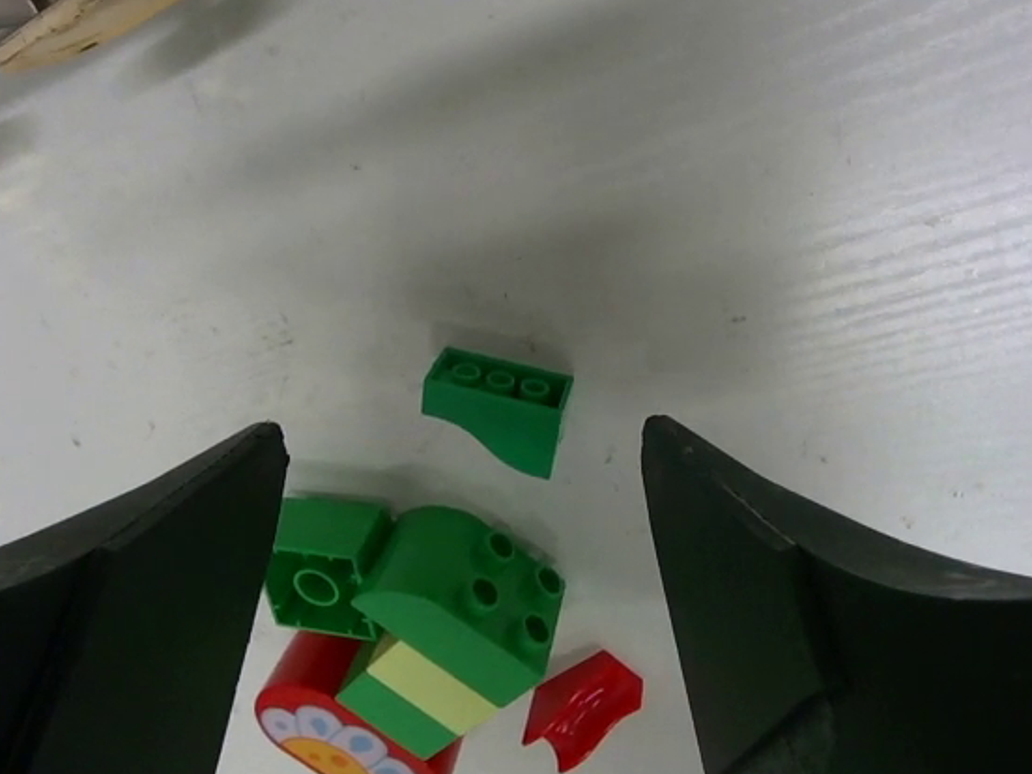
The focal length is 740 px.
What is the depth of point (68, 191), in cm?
18.4
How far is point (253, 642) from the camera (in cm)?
25.5
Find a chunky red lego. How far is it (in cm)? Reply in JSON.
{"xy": [578, 707], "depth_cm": 21.1}
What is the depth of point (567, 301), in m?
0.162
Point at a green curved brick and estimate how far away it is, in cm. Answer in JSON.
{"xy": [507, 404], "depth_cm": 16.2}
